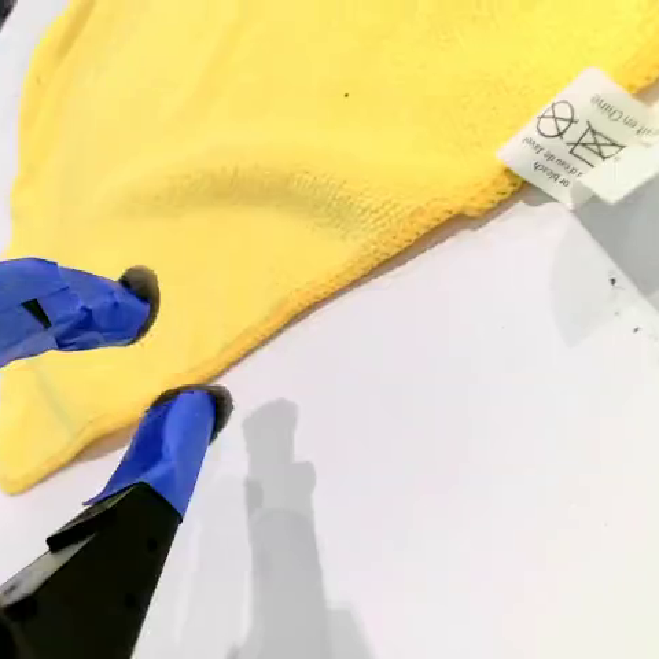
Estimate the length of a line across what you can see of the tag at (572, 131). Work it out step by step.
Physical size ≈ 1.5 cm
Opposite edges: (548, 103), (602, 166)
Apparent size = √((602 - 548)² + (166 - 103)²) = 83 px
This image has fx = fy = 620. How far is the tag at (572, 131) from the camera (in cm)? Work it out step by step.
Depth = focal length · physical size / apparent size = 620 · 1.5 / 83 = 11.2 cm
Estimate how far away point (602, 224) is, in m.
0.12
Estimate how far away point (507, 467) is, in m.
0.12
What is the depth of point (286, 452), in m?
0.16
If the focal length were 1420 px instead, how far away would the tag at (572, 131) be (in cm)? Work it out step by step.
Depth = focal length · physical size / apparent size = 1420 · 1.5 / 83 = 25.7 cm
